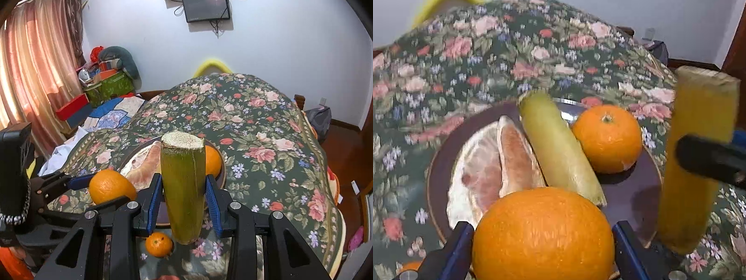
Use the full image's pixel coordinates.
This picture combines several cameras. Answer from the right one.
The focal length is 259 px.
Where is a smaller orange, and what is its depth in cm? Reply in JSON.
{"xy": [607, 139], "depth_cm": 19.8}
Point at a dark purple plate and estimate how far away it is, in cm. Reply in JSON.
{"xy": [632, 191], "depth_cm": 21.0}
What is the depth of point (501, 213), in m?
0.10
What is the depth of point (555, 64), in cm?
44.8
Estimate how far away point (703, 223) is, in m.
0.13
